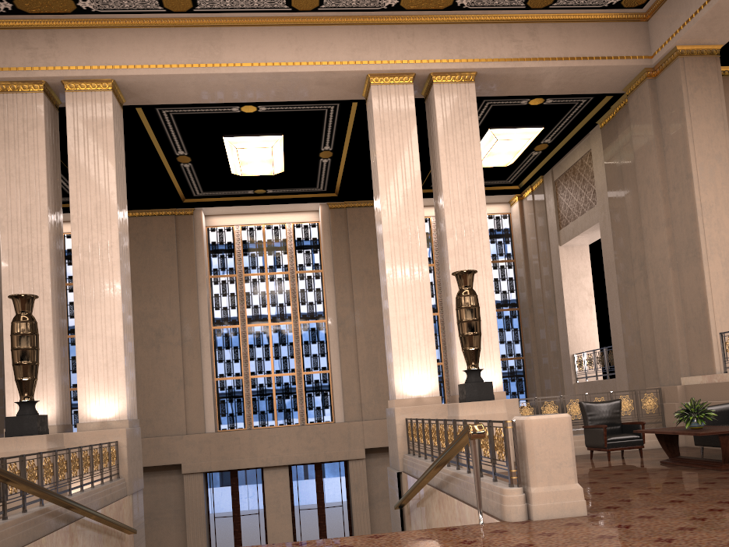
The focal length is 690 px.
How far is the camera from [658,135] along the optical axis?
39.1 ft

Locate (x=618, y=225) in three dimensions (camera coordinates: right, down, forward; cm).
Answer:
(492, -91, 1350)

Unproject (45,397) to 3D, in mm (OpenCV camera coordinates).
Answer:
(-4712, 1819, 10000)

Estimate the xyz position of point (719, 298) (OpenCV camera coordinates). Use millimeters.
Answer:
(5511, 397, 10678)

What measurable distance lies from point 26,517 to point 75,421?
11797mm

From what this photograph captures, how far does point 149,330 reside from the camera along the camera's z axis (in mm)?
16913

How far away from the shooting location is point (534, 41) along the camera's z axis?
11.8 metres

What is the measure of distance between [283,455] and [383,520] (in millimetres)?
3123

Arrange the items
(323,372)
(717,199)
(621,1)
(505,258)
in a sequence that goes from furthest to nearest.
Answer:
(505,258) → (323,372) → (621,1) → (717,199)

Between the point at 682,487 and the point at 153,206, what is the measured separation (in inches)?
556

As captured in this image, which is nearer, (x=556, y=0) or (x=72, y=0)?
(x=72, y=0)

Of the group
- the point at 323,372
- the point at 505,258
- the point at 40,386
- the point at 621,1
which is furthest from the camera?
the point at 505,258

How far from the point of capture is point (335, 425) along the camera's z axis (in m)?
16.6

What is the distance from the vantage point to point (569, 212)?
15939mm

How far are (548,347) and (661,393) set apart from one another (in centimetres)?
601

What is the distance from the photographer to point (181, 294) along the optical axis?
17.2 metres

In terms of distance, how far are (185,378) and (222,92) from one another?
7.78 meters

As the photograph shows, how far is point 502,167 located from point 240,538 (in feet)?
36.3

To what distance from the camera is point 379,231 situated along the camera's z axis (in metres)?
11.4

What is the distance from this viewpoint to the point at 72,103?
1095 centimetres

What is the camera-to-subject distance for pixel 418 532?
5.04 metres

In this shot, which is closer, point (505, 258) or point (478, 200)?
point (478, 200)
